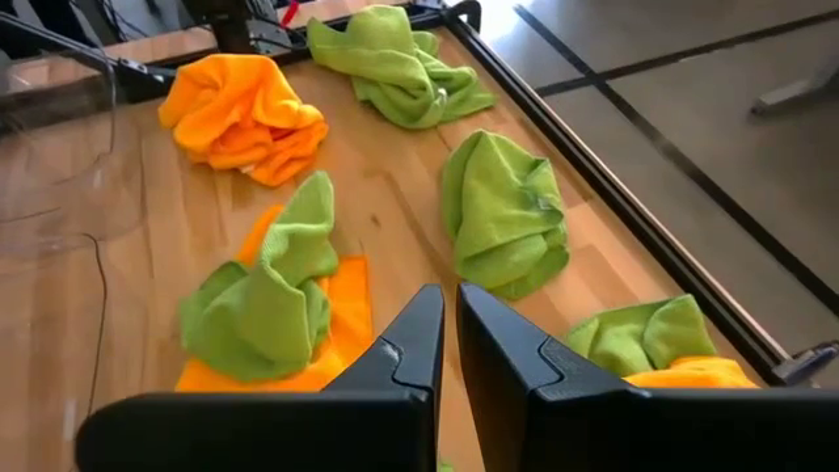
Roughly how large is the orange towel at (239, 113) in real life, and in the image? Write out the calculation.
True size ≈ 20.2 cm
Edges: (175, 82), (315, 150)
Size in pixels = √((315 - 175)² + (150 - 82)²) = 156 px
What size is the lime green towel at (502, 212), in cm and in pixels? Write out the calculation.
True size ≈ 18.9 cm
Edges: (487, 133), (519, 296)
Size in pixels = √((519 - 487)² + (296 - 133)²) = 166 px
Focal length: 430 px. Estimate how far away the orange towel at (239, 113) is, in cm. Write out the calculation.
Depth = focal length × true size / size in pixels = 430 × 20.2 / 156 = 55.7 cm
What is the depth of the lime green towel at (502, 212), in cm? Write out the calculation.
Depth = focal length × true size / size in pixels = 430 × 18.9 / 166 = 49.0 cm
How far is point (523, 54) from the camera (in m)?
2.218
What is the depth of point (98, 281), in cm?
47.8
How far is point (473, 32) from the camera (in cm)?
73.6
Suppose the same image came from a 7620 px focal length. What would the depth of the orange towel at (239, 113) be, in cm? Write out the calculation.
Depth = focal length × true size / size in pixels = 7620 × 20.2 / 156 = 986.7 cm
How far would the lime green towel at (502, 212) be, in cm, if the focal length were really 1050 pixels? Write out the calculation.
Depth = focal length × true size / size in pixels = 1050 × 18.9 / 166 = 119.5 cm
